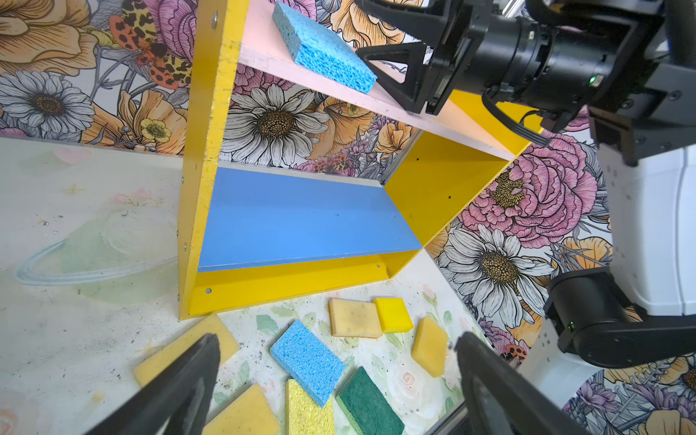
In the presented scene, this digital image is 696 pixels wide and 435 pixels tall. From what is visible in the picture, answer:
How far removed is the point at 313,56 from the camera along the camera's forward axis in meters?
0.197

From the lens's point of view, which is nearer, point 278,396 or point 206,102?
point 206,102

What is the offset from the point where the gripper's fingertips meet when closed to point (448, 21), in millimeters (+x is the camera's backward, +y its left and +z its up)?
(-94, -85, 186)

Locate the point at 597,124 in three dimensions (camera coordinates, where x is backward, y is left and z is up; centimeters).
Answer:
(-22.7, -24.0, 7.3)

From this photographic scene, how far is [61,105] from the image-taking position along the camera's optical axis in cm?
48.5

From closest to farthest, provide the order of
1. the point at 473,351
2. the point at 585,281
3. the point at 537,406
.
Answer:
1. the point at 537,406
2. the point at 473,351
3. the point at 585,281

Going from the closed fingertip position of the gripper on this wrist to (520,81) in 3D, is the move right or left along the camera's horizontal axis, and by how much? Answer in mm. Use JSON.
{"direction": "right", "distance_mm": 151}

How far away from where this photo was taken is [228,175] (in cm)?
45.5

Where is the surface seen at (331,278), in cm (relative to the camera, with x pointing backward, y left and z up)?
(-58.1, 1.8, -15.3)

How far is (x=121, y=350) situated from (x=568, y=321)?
57.8 centimetres

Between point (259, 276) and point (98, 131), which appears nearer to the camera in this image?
point (259, 276)

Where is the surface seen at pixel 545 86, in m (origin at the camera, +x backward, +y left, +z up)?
(-0.200, -0.170, 0.094)

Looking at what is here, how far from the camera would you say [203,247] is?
1.116 feet

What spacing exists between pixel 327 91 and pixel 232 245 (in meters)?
0.255

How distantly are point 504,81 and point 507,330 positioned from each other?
804mm

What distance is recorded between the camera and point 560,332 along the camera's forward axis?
0.296 m

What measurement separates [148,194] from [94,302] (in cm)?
22.3

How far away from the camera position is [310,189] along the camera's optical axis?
1.782ft

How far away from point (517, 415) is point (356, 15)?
72.5cm

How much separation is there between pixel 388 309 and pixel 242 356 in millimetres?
328

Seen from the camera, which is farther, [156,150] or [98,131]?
[156,150]

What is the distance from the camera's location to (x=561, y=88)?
0.198 meters

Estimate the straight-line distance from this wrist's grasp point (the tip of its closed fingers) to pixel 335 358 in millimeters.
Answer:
412

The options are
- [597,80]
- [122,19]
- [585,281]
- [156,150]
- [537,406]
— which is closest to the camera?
[537,406]

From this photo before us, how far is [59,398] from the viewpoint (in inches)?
11.38

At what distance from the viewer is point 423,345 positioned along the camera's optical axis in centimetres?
56.7

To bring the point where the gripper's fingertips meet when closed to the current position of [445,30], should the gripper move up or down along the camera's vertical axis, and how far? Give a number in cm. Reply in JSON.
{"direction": "up", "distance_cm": 18.2}
